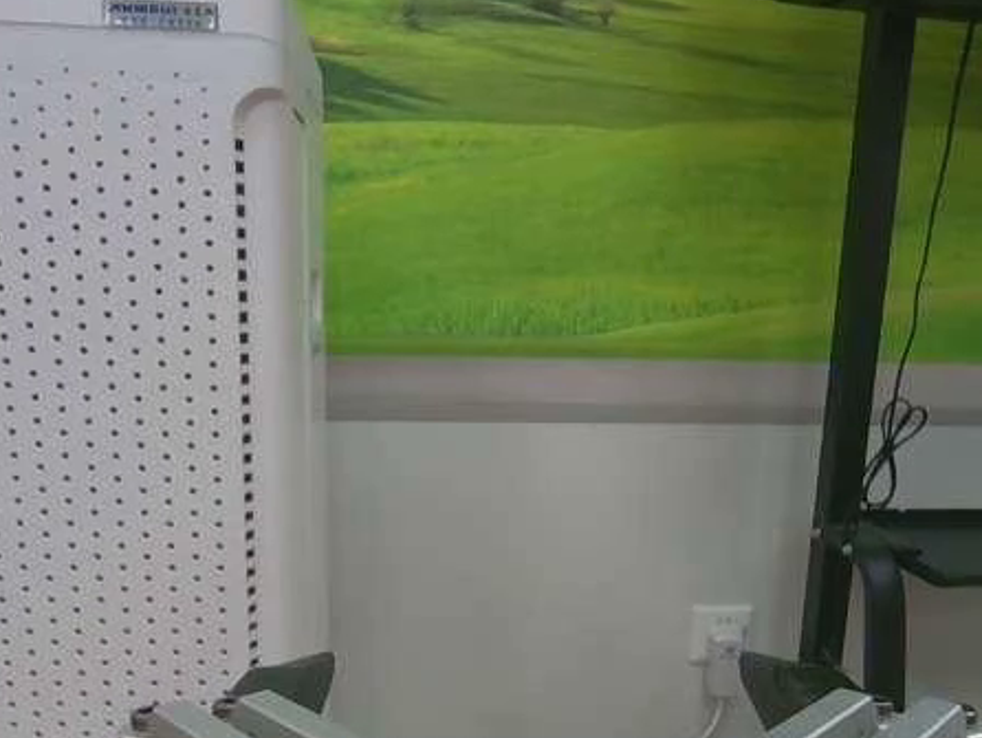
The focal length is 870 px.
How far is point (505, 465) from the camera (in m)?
1.141
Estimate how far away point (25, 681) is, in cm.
61.0
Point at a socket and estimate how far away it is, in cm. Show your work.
Location: (714, 622)
Opposite edges: (690, 634), (747, 634)
Size in the image = 747 - 690 = 57 px
Actual size: about 7.9 cm
Depth = focal length * actual size / size in the image = 870 * 7.9 / 57 = 120.6 cm
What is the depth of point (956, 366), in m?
1.153
